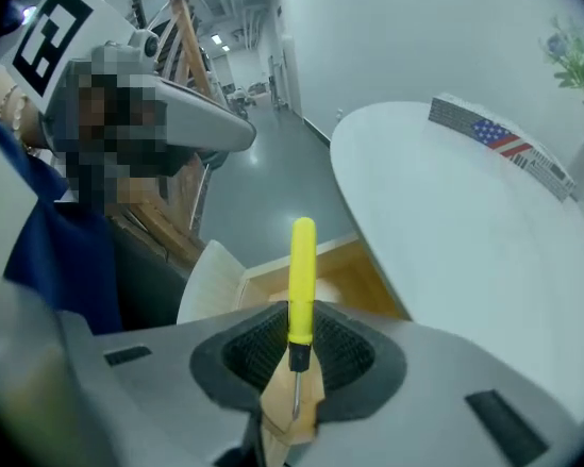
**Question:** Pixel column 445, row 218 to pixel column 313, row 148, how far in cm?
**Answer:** 169.1 cm.

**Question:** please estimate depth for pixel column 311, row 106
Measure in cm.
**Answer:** 153.8 cm.

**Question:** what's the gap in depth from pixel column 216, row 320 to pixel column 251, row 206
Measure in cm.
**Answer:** 110.2 cm.

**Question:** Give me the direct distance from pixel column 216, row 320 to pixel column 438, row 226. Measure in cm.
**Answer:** 13.3 cm.

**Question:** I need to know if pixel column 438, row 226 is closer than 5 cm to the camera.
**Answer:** No.

